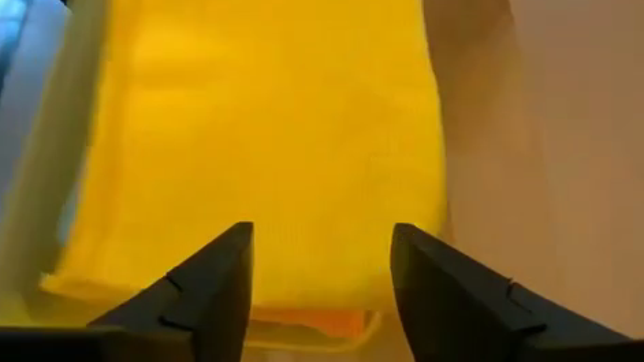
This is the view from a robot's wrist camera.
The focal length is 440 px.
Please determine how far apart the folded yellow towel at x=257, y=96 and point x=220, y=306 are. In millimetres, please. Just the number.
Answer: 123
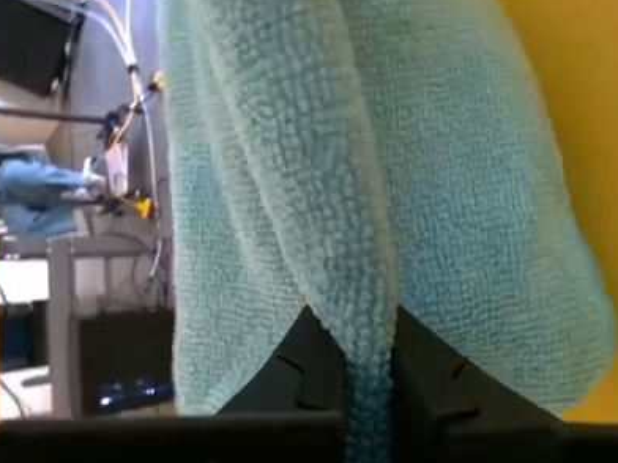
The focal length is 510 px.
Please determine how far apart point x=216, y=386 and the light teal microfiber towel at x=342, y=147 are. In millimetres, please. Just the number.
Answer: 63
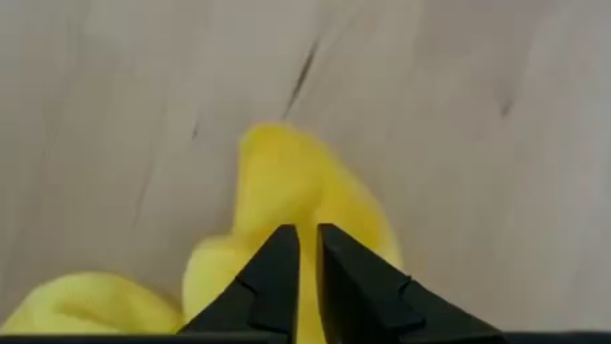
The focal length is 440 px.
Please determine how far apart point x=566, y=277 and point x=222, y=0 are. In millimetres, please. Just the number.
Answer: 186
